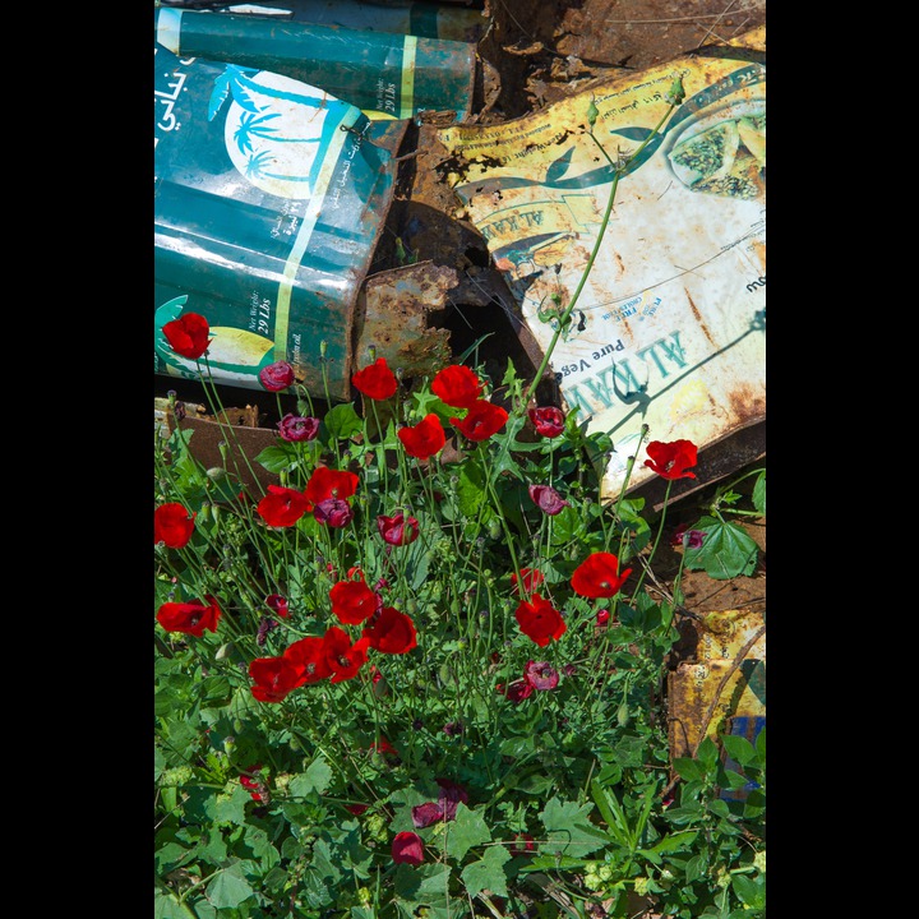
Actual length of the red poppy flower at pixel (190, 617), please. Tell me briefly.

That's around 0.045 m.

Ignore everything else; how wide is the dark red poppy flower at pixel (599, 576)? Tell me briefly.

Roughly 0.044 m.

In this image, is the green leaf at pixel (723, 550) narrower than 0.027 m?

no

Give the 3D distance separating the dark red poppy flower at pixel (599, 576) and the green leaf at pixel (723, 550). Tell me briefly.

Approximately 0.314 m.

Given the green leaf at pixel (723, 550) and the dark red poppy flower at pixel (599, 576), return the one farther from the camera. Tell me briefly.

It's the green leaf.

